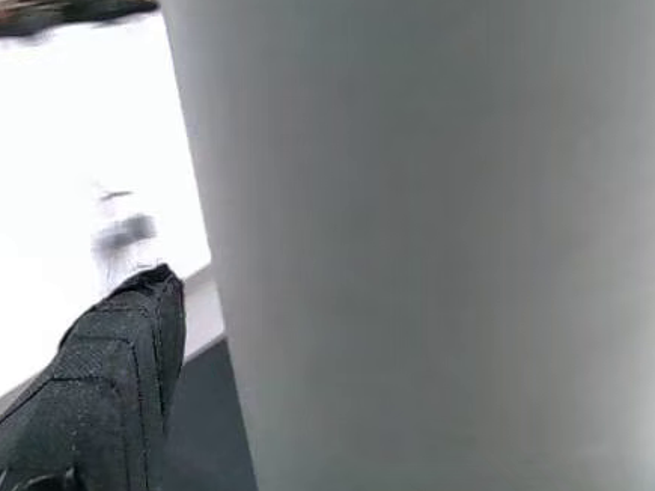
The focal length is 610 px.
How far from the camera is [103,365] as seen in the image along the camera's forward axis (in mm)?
71

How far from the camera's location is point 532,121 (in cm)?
4.5

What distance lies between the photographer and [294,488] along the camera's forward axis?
0.062 metres

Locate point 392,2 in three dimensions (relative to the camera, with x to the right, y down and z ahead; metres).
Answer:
(0.004, -0.017, 0.041)

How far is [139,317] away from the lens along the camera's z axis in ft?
0.269

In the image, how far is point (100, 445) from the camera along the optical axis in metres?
0.064

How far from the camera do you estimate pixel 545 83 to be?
4.7 centimetres

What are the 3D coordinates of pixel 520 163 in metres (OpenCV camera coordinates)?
(0.014, -0.006, 0.045)

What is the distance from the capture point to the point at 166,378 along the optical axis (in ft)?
0.286

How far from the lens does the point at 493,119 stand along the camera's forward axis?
45 millimetres

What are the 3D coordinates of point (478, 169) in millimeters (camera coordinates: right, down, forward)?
(11, -6, 46)

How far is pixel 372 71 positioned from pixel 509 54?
1.1 centimetres

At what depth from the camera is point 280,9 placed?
4.0cm
